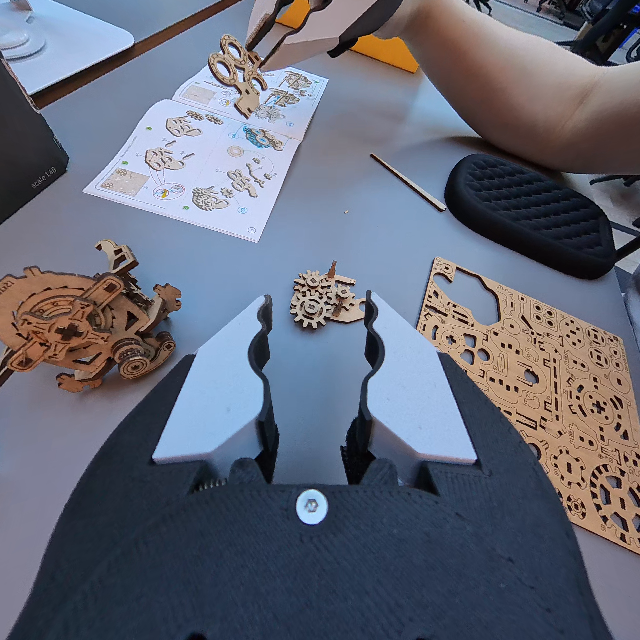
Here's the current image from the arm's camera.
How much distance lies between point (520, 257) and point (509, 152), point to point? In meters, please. 0.182 m
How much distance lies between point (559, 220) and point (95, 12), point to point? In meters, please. 0.599 m
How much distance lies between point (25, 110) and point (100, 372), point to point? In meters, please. 0.189 m
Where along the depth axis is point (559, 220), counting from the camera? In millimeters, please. It's roughly 278 mm from the lens.
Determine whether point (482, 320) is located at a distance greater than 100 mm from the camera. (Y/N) Y
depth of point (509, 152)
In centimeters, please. Approximately 35.2 cm.
